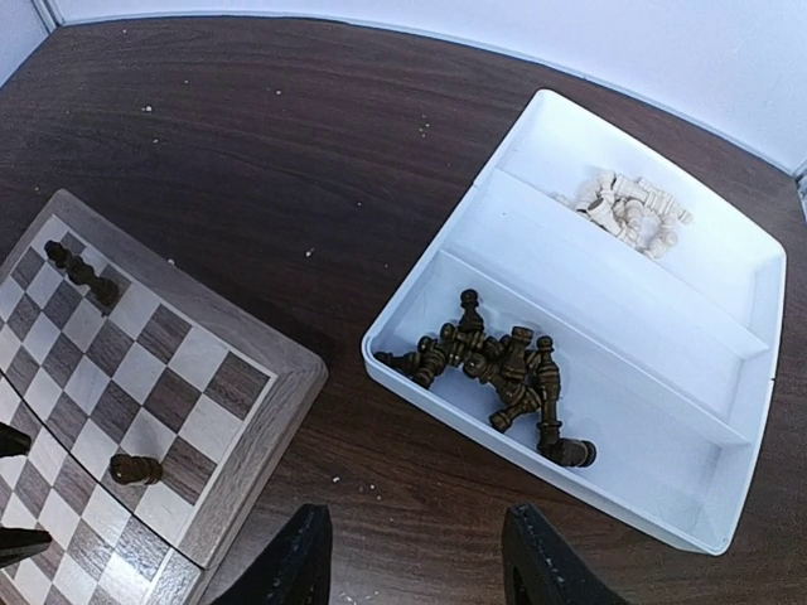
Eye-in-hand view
Along the approach direction, how far is the checkered board seen at (130, 378) past the fingertips, in cm?
=> 12.2 centimeters
left or right of the gripper, the checkered board seen at (130, 378)?
=> Left
Give the along-axis distance from the fingertip plane to the dark pawn seen at (127, 469). [cm]
=> 6.2 centimeters
How close are the fingertips to the white tray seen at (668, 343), distance-wise, in cm?
=> 26.8 centimeters
How far do the fingertips need to slide left or right to match up with the dark pawn seen at (127, 469), in cm?
=> Left: 14.6 centimeters
